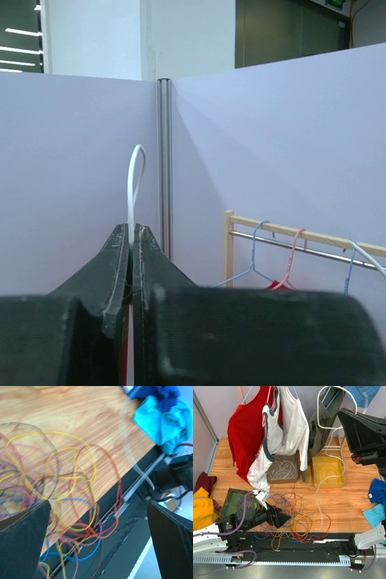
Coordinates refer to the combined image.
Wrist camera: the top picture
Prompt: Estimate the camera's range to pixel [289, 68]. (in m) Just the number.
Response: 0.824

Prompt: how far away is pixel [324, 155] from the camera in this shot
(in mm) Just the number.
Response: 803

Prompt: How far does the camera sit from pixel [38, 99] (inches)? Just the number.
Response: 31.1

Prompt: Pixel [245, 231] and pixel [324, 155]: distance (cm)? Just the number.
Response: 23.3

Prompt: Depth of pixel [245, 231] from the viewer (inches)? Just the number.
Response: 32.5

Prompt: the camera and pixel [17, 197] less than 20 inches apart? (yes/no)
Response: No

